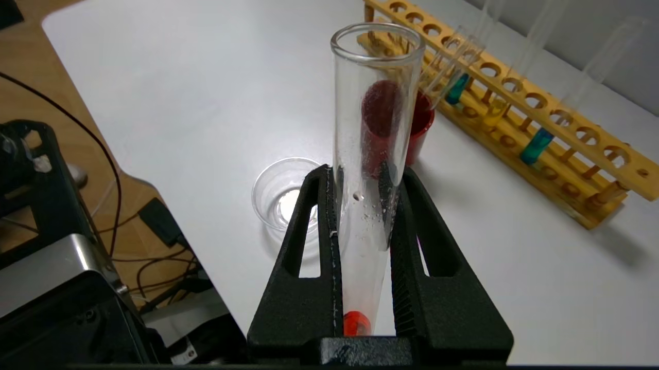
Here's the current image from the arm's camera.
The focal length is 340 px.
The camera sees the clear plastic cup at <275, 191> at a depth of 15.7 in.
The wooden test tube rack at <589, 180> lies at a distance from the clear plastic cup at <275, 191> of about 14.3 in.
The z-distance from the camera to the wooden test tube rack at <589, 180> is 15.1 in.
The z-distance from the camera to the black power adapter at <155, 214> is 45.2 in.
